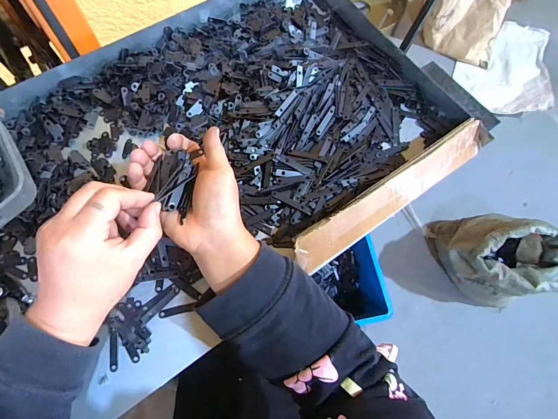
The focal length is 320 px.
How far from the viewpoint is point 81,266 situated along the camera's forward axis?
21.6cm

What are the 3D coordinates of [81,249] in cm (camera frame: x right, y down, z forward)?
(-13.7, 2.8, 21.4)

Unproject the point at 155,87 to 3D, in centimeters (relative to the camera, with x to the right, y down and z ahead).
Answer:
(-16.8, -16.4, 42.2)

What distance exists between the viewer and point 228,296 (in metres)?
0.288

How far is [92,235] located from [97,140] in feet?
0.779

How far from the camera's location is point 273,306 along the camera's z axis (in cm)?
29.4

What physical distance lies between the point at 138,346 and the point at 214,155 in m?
0.216

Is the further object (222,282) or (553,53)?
(553,53)

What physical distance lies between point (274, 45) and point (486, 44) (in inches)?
59.63

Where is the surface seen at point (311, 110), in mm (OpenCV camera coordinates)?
(42, -132, 429)

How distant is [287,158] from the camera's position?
405 mm

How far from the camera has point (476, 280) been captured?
1.033 meters

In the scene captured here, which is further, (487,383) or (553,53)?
(553,53)

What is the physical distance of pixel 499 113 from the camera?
1513 mm

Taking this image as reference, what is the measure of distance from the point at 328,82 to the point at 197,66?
182 millimetres

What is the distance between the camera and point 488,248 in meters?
0.982

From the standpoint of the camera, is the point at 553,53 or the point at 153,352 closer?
the point at 153,352

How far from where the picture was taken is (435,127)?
458 mm

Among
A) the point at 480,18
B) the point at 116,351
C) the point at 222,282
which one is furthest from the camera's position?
the point at 480,18

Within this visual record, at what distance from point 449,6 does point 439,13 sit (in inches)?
1.82

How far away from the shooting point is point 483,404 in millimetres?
1115

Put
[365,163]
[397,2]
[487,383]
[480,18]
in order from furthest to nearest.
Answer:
[397,2], [480,18], [487,383], [365,163]

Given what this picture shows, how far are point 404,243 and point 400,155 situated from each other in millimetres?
954
